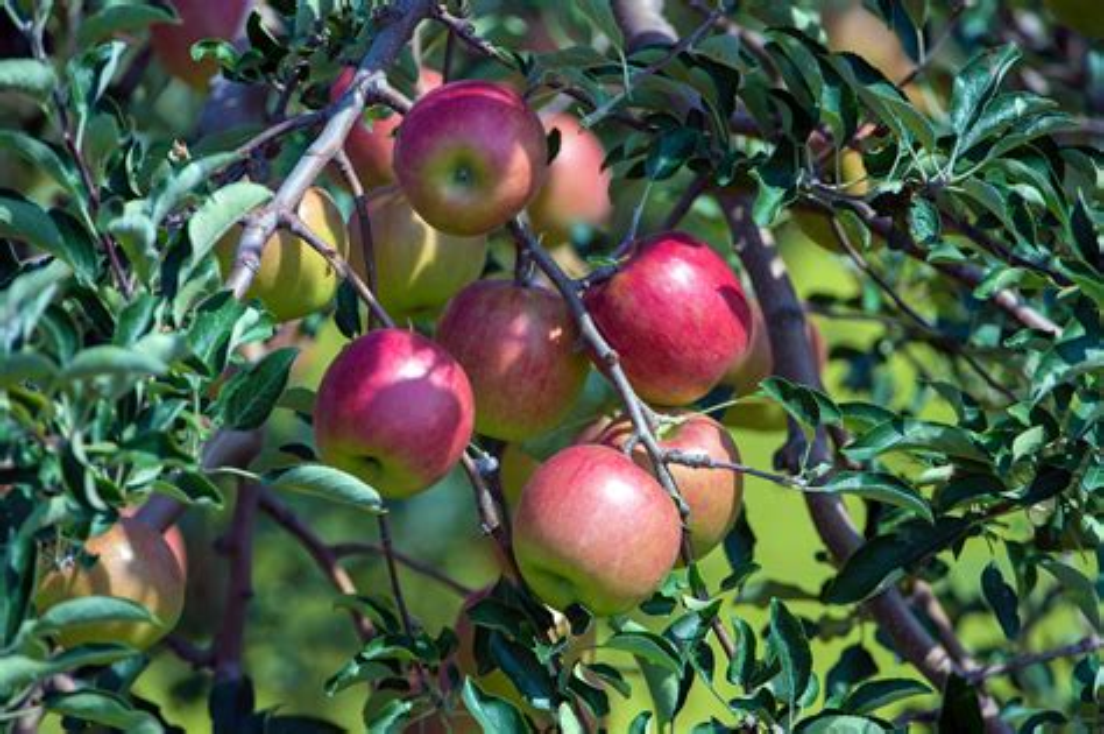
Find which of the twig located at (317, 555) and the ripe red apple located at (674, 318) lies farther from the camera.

twig

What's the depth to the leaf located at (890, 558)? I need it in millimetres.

1301

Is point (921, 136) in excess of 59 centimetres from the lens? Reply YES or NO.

YES

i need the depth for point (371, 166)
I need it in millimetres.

1499

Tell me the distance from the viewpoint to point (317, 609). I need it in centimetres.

218

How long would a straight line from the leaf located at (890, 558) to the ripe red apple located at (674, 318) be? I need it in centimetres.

14

